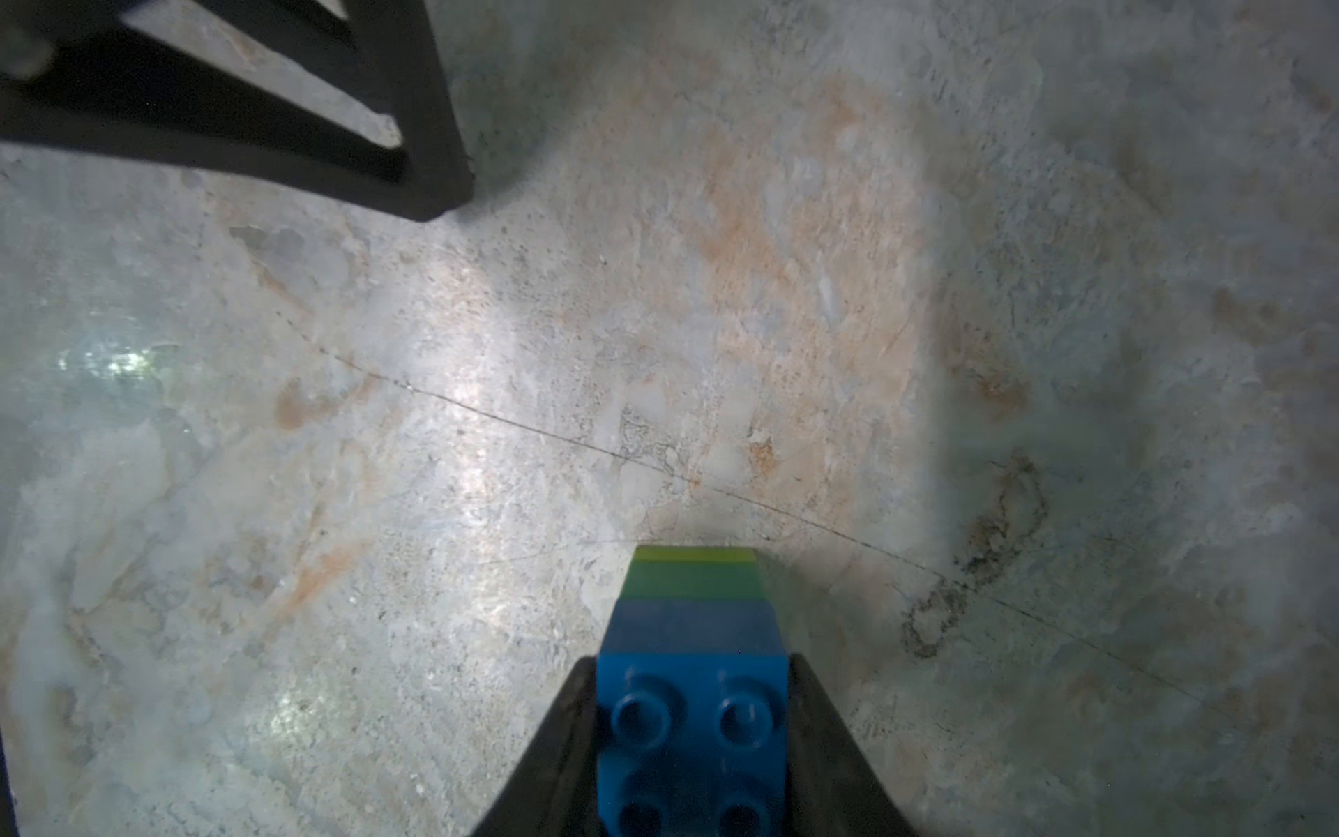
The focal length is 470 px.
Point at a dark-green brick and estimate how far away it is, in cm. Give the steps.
Location: (695, 580)
Edge pixels: (626, 577), (760, 578)
Size in the image = sqrt((760 - 626)**2 + (578 - 577)**2) = 134 px
True size ~ 3.1 cm
Depth = focal length * true size / size in the image = 470 * 3.1 / 134 = 10.9 cm
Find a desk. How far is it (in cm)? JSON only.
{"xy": [507, 364], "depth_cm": 11.7}
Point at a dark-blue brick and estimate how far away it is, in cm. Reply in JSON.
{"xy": [692, 723], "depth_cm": 7.9}
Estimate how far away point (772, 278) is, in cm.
11.4
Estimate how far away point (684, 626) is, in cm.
8.8
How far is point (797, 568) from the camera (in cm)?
12.0
